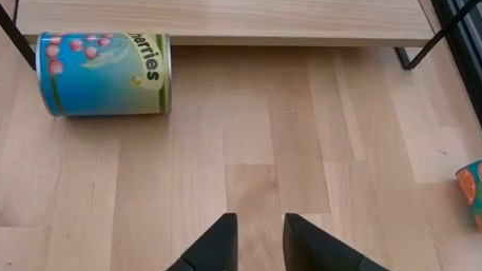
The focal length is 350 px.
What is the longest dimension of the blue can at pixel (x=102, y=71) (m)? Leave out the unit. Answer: 0.097
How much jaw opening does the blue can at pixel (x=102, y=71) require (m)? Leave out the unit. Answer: 0.063
